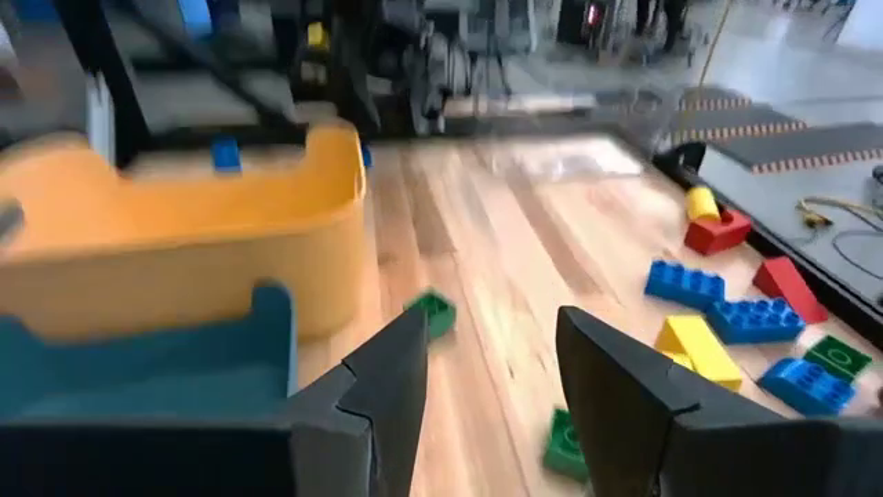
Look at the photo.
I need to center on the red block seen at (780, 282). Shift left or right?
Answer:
right
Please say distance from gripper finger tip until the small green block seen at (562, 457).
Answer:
8 inches
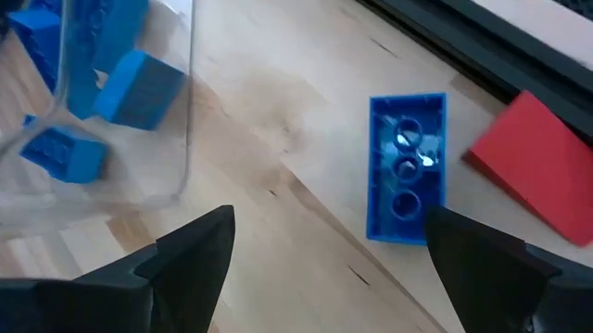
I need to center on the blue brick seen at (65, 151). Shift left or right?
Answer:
left
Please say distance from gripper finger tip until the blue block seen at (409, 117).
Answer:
2 inches
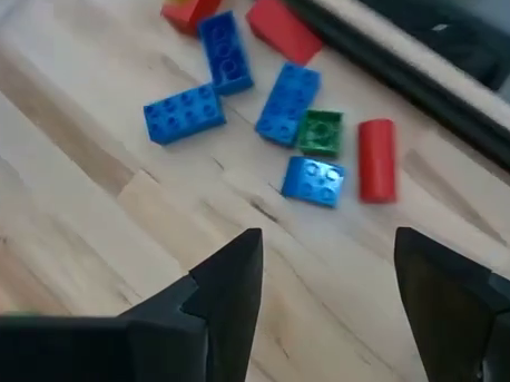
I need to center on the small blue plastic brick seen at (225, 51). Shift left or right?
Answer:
left
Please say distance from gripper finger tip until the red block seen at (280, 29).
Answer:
10 inches
